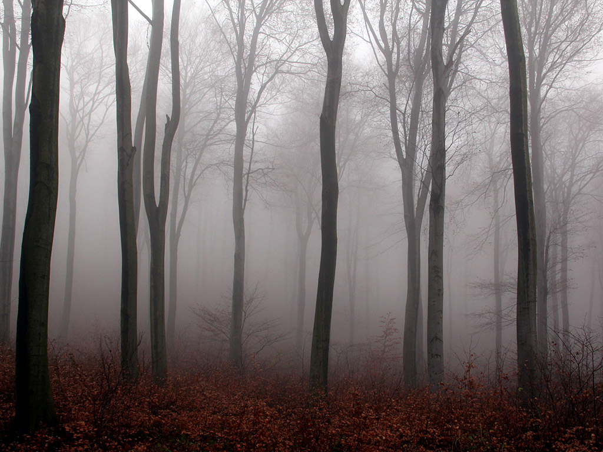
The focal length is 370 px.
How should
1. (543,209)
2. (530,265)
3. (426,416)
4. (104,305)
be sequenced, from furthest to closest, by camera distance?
1. (104,305)
2. (543,209)
3. (530,265)
4. (426,416)

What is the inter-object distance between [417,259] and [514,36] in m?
5.70

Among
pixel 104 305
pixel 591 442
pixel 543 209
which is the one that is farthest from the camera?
pixel 104 305

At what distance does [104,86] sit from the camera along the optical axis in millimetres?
16422

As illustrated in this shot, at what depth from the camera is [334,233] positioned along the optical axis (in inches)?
262

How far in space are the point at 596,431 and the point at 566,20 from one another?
1179cm

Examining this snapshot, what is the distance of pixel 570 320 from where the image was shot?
30.1 meters

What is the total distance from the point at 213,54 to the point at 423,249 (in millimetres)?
29670

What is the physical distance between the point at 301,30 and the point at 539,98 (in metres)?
8.43

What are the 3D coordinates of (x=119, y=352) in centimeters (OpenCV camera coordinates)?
(-423, 293, 868)

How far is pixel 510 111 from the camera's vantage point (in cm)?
619

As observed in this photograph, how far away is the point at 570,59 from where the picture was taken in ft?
37.0

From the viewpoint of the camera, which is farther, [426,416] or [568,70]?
[568,70]

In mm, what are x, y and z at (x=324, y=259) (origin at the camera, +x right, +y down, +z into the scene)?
(411, 599, 6605)

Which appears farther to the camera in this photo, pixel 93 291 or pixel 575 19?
pixel 93 291

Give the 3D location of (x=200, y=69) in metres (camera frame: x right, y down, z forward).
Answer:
(-4.11, -6.38, 15.19)

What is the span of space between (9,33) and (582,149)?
2067cm

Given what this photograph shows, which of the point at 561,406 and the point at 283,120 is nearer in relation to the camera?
the point at 561,406

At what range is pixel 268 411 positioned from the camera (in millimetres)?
4711

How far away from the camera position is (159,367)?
684cm

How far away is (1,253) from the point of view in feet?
30.6

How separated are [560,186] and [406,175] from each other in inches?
367

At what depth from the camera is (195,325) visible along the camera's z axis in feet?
62.1
